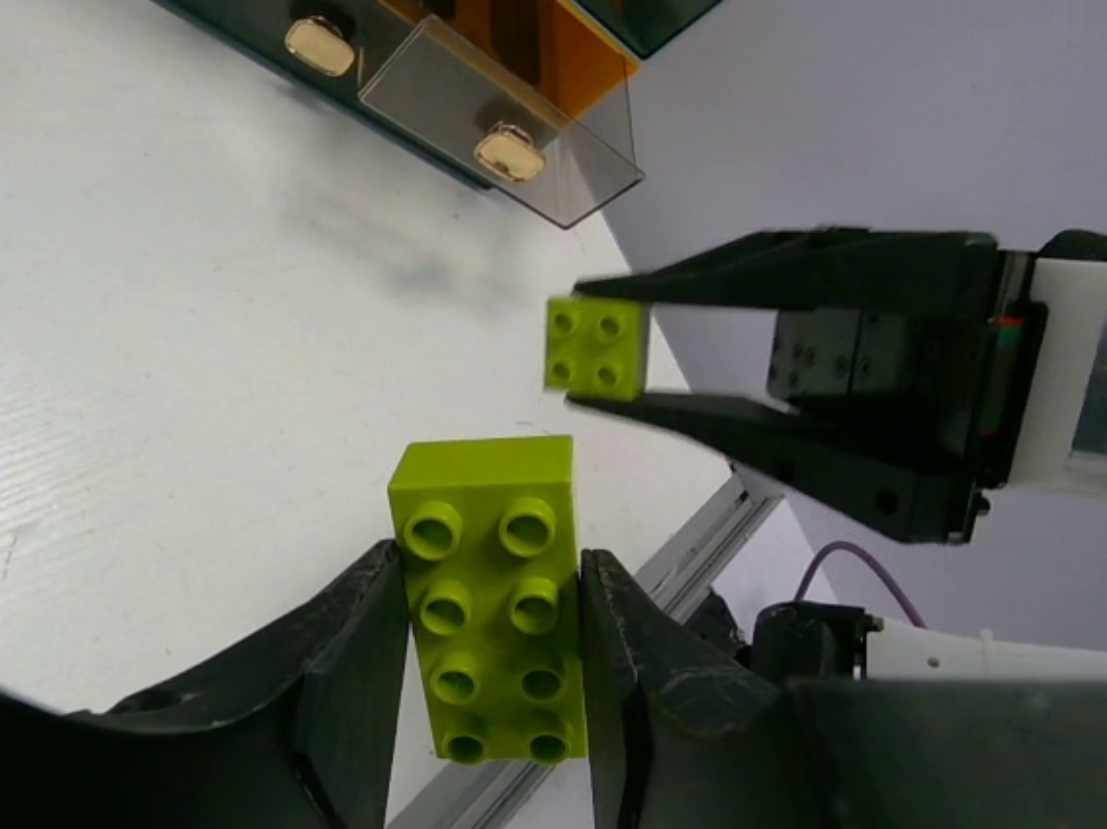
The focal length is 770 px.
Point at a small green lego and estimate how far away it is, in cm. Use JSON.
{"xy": [480, 507], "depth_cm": 13.3}
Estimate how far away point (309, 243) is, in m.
0.461
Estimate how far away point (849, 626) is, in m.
0.471
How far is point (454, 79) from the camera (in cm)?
39.0
